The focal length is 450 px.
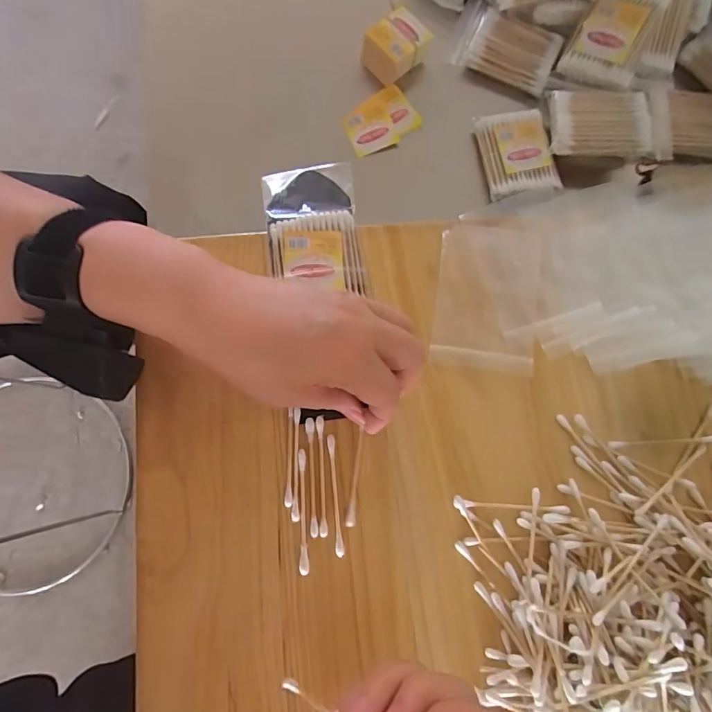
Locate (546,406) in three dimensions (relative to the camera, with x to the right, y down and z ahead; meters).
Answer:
(0.125, 0.033, 0.297)

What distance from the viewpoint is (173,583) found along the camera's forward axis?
27.1cm

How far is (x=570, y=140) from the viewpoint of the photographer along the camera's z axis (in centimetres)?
36.3

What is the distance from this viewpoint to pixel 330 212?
1.037 ft

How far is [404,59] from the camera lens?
38.5 centimetres

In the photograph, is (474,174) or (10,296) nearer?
(10,296)

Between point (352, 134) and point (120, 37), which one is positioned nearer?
point (352, 134)

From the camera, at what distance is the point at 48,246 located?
0.751 ft

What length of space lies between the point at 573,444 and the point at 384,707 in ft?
0.61

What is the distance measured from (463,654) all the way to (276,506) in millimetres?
136

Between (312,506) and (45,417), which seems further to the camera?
(45,417)

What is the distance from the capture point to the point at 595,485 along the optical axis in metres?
0.29

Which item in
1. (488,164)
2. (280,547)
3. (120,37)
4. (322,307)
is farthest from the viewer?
(120,37)

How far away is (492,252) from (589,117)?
0.521 feet

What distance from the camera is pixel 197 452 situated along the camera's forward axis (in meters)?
0.29

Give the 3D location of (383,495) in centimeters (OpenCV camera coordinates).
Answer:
(1.7, 8.8, 28.6)

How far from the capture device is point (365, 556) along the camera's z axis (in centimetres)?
27.6

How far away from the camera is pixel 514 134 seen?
375 mm

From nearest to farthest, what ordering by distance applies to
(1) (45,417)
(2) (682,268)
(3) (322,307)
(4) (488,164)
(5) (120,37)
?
(3) (322,307) → (2) (682,268) → (4) (488,164) → (1) (45,417) → (5) (120,37)

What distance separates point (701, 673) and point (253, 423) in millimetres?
293

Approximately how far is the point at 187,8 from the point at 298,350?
5.232ft

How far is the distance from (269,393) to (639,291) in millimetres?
255

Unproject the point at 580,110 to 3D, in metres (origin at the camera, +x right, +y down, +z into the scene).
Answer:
(0.182, -0.200, 0.368)
